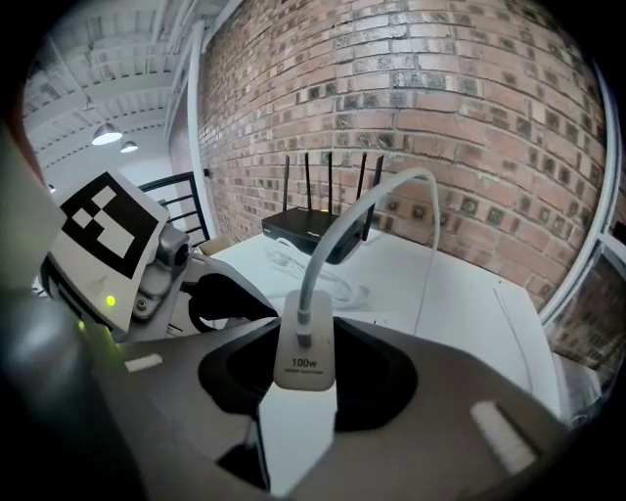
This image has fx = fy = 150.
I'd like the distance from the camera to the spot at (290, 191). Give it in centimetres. 63.0 cm.
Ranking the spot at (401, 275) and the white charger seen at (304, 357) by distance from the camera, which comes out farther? The spot at (401, 275).
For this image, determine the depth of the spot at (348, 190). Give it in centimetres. 46.5 cm.
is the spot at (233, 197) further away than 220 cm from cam No.
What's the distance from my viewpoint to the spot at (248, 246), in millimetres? 363 mm.
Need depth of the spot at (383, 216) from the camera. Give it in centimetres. 42.6 cm.
